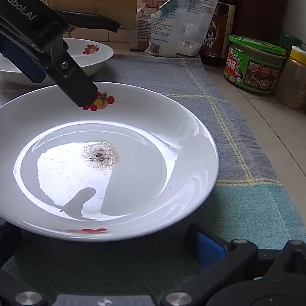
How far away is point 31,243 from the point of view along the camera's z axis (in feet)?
0.431

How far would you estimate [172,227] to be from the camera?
0.521 ft

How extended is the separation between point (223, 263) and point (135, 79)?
0.314 meters

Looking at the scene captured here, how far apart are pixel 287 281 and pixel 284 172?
20.0cm

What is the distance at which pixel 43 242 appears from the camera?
134mm

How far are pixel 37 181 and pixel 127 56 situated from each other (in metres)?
0.333

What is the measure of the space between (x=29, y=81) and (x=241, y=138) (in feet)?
0.828

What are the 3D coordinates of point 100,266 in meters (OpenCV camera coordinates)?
(-0.027, 0.064, 0.130)

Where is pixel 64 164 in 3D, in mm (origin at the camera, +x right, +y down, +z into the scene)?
(-67, 9, 185)

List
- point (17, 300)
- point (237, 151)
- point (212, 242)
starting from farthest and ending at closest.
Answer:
point (237, 151) > point (212, 242) > point (17, 300)

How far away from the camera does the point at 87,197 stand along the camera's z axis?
164 mm

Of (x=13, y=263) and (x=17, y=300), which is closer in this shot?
(x=17, y=300)

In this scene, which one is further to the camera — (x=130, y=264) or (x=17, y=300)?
(x=130, y=264)

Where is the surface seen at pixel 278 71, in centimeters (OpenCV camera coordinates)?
(21.2, -13.3, 37.1)

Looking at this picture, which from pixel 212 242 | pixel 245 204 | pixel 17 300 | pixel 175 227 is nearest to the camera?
pixel 17 300

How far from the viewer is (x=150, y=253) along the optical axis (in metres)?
0.143

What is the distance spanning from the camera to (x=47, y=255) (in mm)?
128

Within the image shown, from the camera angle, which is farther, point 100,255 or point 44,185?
point 44,185

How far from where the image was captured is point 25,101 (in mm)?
208

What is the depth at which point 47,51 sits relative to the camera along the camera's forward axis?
11.4 cm

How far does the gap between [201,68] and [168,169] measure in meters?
0.291

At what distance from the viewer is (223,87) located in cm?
38.6

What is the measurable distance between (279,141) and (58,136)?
0.812ft
